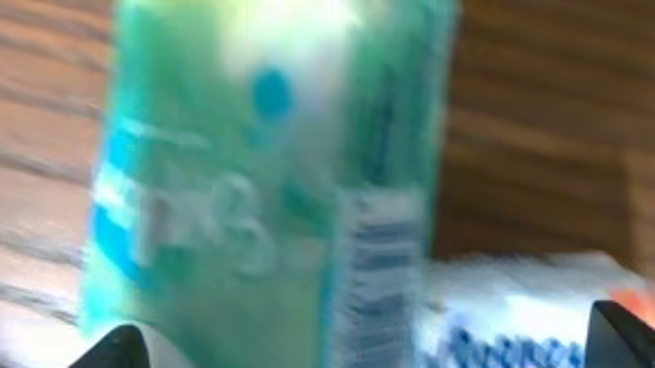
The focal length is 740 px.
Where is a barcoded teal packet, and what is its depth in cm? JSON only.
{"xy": [274, 116], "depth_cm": 9.4}
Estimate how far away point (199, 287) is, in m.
0.096
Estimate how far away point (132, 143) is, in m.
0.105
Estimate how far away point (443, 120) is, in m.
0.143
